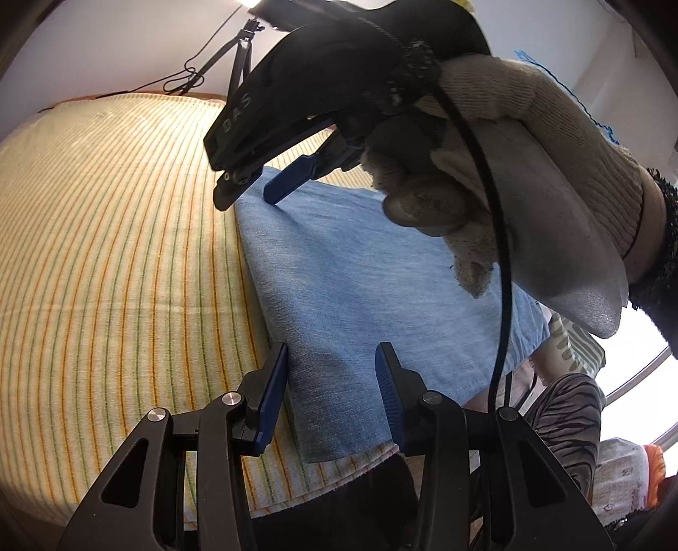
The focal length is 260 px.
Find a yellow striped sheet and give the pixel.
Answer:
[106,254]

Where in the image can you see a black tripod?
(242, 55)

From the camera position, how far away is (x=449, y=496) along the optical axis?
0.139 feet
